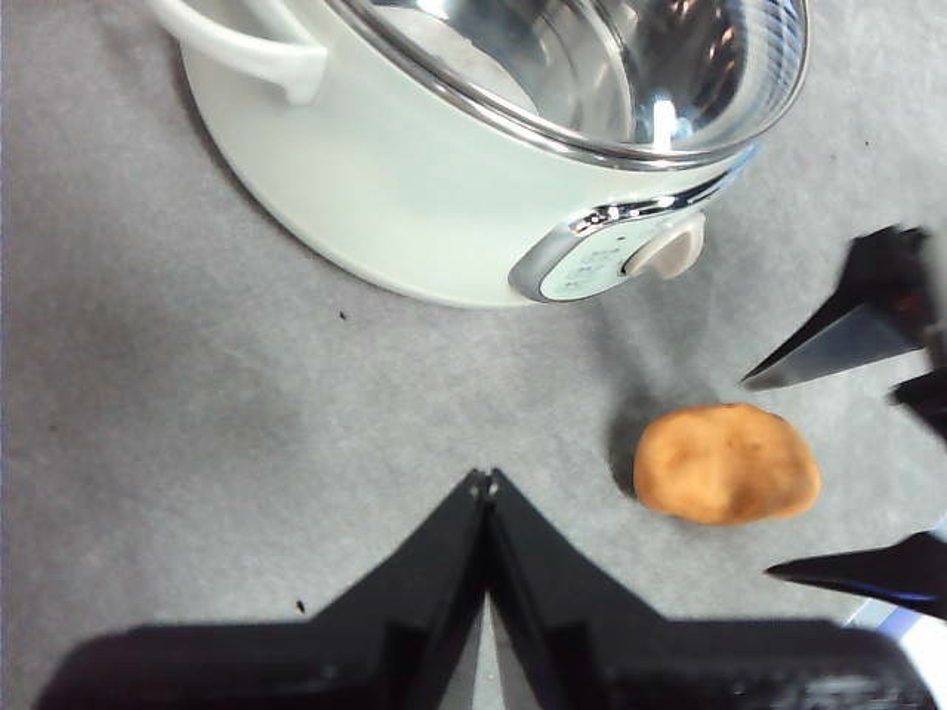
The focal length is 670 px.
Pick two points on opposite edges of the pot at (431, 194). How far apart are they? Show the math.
True size ≈ 20.8 cm
Edge pixels: (221, 153), (749, 153)
Size in pixels = 749 − 221 = 528 px
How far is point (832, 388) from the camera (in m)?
0.43
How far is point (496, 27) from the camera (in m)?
0.39
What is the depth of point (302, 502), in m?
0.28
